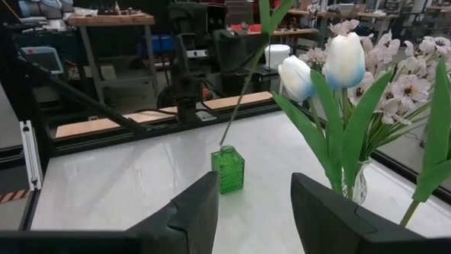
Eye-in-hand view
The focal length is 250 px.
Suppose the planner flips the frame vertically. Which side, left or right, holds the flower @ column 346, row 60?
right
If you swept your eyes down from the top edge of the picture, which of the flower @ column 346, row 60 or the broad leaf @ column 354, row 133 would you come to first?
the flower
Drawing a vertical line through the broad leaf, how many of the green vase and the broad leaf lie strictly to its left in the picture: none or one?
one
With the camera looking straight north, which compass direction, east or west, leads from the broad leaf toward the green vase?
west
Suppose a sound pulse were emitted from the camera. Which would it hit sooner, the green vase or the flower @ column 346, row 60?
the flower
